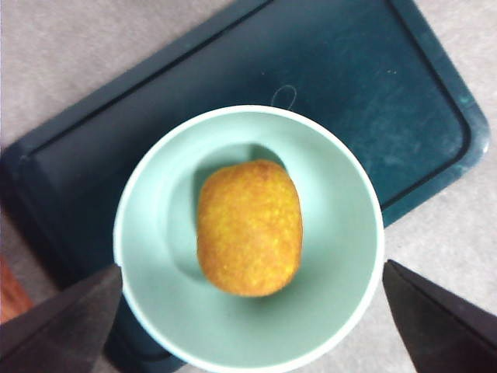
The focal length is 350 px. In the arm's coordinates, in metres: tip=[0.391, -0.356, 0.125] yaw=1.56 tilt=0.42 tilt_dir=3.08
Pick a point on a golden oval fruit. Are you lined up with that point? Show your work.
Golden oval fruit: at (250, 227)
Where the gripper would land: (254, 254)
Error right in the image ~ -0.002 m
Error up in the image ~ 0.013 m
Image right, in the arm's axes = (cos(yaw), sin(yaw)) = (cos(1.56), sin(1.56)) = (0.011, 1.000)
Image up, in the arm's axes = (-sin(yaw), cos(yaw)) = (-1.000, 0.011)
Move = error right * image right + error up * image up = -0.002 * (0.011, 1.000) + 0.013 * (-1.000, 0.011) = (-0.013, -0.002) m
New position = tip + move = (0.391, -0.356) + (-0.013, -0.002) = (0.378, -0.358) m
Distance to move = sqrt((-0.013)**2 + (-0.002)**2) = 0.013 m
Lined up (within 0.02 m)? 0.013 < 0.02, so yes
